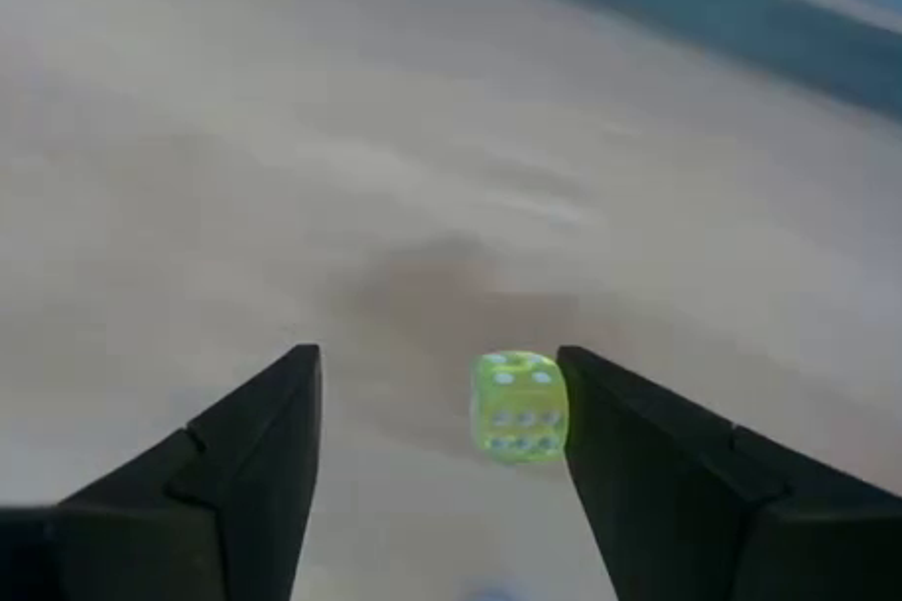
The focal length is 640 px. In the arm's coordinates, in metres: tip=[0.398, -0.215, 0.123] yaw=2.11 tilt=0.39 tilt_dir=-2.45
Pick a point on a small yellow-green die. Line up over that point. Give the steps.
Small yellow-green die: at (518, 404)
Spot straight below the gripper: (436, 324)
Offset right in the picture ≈ 0.012 m
Offset up in the picture ≈ -0.005 m
Picture right, in the arm's axes = (cos(yaw), sin(yaw)) = (cos(2.11), sin(2.11)) = (-0.513, 0.858)
Picture up, in the arm's axes = (-sin(yaw), cos(yaw)) = (-0.858, -0.513)
Move = offset right × picture right + offset up × picture up = 0.012 × (-0.513, 0.858) + (-0.005) × (-0.858, -0.513) = (-0.002, 0.013) m
New position = tip + move = (0.398, -0.215) + (-0.002, 0.013) = (0.396, -0.202) m
Distance to move = √((-0.002)² + 0.013²) = 0.013 m
Lined up already (within 0.02 m)? 0.013 < 0.02, so yes
